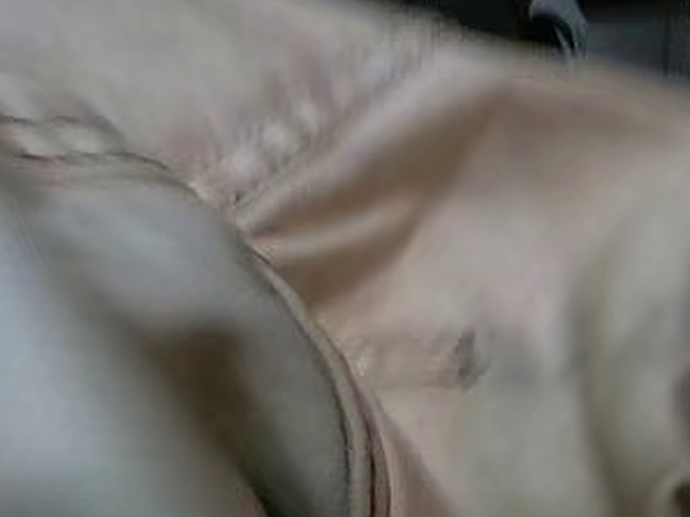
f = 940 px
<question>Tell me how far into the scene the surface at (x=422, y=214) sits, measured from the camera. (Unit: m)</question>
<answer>0.137 m</answer>
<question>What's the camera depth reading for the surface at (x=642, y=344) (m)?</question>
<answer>0.124 m</answer>
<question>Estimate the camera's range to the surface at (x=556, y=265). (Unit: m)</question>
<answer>0.135 m</answer>
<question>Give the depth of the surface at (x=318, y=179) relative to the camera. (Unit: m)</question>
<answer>0.131 m</answer>
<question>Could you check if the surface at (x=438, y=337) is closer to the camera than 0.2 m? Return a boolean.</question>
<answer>True</answer>
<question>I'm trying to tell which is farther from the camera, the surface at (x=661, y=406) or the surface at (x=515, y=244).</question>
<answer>The surface at (x=515, y=244)</answer>
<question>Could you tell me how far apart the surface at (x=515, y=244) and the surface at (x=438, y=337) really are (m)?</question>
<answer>0.018 m</answer>
